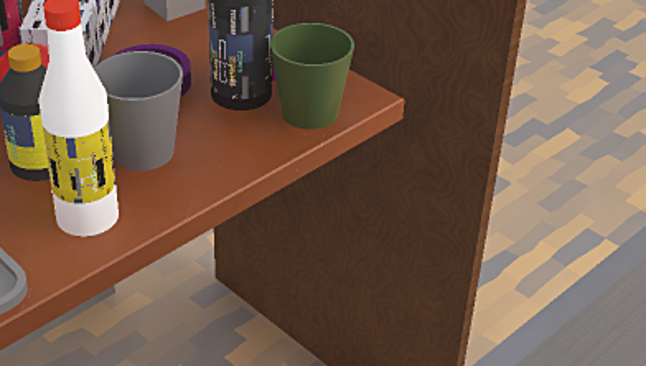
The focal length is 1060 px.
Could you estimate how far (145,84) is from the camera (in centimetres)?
110.0

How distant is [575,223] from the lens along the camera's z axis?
2.276 meters

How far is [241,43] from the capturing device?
1.122 meters

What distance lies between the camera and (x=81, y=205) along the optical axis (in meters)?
0.976

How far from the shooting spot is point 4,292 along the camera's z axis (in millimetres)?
931

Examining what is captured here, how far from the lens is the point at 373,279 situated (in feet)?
5.627

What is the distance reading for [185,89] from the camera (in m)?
1.194

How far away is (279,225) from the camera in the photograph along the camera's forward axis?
1847 mm
